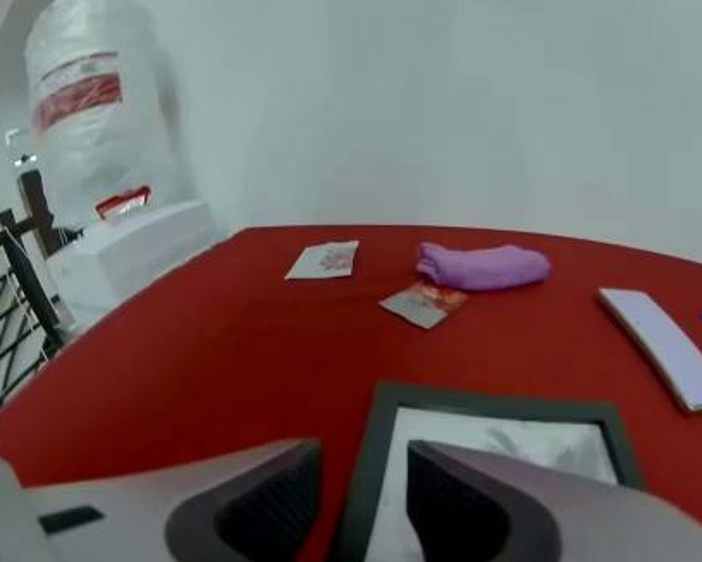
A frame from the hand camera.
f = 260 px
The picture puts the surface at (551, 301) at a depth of 233 mm.
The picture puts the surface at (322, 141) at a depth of 475 mm.
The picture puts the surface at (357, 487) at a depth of 95 mm.
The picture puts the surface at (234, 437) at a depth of 135 mm.
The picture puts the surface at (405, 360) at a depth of 184 mm.
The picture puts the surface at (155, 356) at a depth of 208 mm.
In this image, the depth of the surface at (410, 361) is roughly 182 mm.
